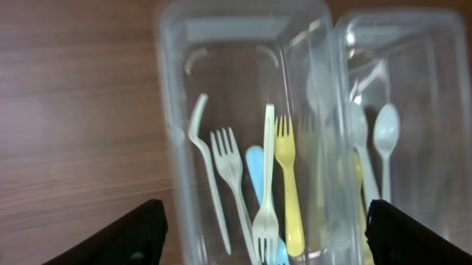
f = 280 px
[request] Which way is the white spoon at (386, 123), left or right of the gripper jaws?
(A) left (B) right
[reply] B
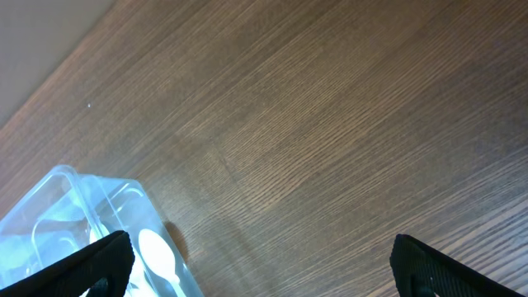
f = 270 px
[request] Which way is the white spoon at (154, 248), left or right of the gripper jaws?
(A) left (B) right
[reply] A
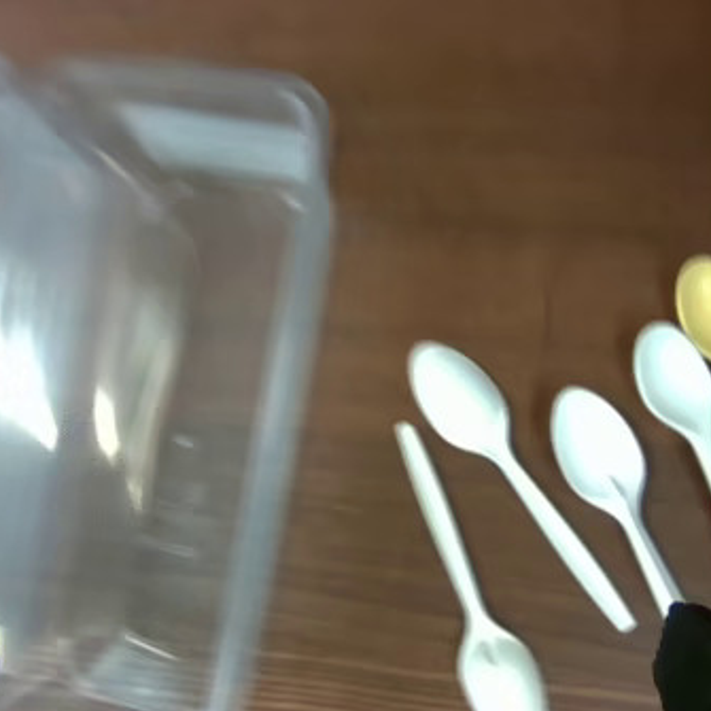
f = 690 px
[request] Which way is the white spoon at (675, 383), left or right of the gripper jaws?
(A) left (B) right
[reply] B
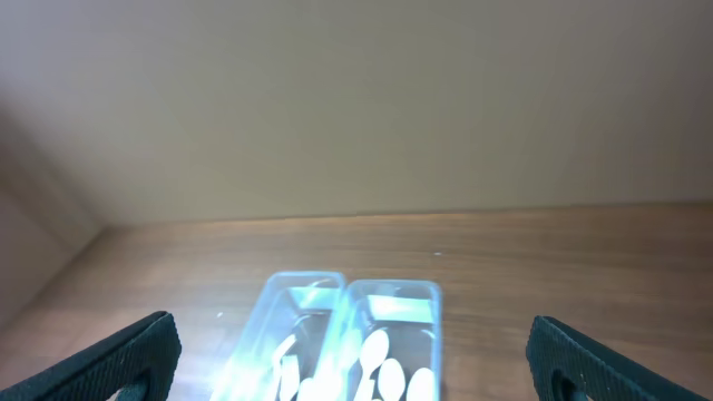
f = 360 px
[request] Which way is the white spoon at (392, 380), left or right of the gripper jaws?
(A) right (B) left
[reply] A
